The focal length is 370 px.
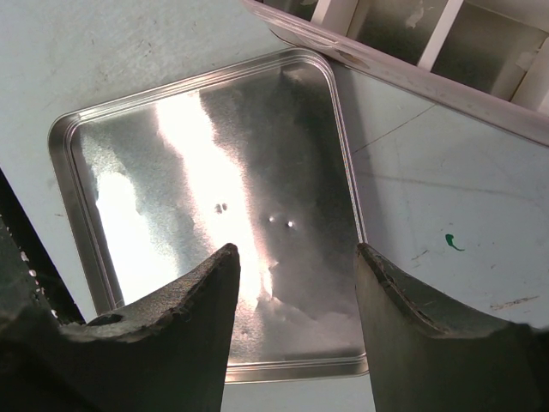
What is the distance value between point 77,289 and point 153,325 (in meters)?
0.23

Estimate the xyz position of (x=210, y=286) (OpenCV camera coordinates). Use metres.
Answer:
(-0.017, 0.022, 0.101)

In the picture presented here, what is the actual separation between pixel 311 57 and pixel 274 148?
5.3 centimetres

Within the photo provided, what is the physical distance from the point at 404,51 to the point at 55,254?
10.36 inches

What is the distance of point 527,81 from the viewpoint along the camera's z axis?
15.8 centimetres

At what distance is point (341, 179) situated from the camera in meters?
0.20

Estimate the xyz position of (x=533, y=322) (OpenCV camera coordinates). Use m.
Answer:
(0.140, 0.063, 0.190)

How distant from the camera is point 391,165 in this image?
196 mm

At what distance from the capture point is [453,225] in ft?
0.63

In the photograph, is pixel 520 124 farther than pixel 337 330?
No

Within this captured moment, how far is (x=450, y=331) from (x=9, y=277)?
319mm

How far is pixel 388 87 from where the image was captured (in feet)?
0.62

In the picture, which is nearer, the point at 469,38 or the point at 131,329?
the point at 131,329

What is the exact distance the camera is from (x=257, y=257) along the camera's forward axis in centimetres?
22.7

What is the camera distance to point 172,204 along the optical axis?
0.24m

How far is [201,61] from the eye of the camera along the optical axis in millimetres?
215

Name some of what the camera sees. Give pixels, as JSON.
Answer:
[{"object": "white square gridded box", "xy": [529, 77]}]

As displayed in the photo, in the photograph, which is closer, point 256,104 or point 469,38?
point 469,38
